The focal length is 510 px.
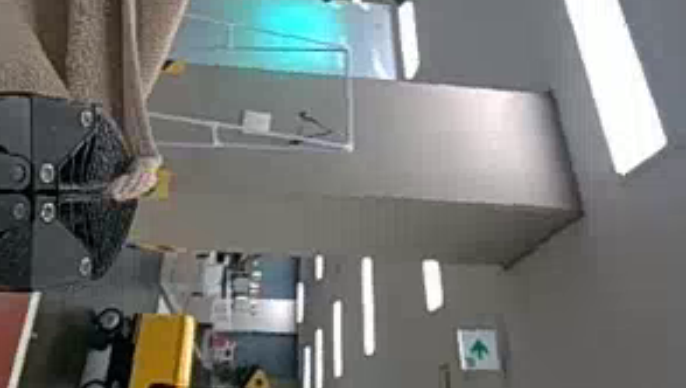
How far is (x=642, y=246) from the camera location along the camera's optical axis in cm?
206.8

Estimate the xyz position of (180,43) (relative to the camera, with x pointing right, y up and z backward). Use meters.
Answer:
(-0.818, 0.758, -2.485)

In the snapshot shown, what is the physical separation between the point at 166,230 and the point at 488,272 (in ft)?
6.714

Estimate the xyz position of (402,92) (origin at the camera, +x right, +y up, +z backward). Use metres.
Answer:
(0.291, 0.507, -2.549)

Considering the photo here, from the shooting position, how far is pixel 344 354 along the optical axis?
311.81 inches

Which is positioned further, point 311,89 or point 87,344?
point 87,344

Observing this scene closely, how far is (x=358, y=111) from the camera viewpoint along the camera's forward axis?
2.457m

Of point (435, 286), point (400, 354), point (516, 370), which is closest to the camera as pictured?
point (516, 370)

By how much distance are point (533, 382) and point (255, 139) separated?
1943 millimetres

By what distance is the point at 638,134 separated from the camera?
2.124 meters

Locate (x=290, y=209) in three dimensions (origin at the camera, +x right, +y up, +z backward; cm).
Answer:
(-24.8, -7.0, -234.5)

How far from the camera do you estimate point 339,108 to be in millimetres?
2460

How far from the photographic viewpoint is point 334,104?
8.105ft

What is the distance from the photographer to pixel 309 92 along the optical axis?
247.7 cm

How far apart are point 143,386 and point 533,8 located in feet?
11.897

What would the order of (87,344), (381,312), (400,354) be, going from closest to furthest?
1. (87,344)
2. (400,354)
3. (381,312)

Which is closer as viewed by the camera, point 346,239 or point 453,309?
point 346,239

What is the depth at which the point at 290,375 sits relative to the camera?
41.418 feet

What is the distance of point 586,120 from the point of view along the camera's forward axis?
2459mm

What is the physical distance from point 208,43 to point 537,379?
95.70 inches

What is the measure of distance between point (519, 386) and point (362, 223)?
1.345 m

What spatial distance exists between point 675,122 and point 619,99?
321 millimetres
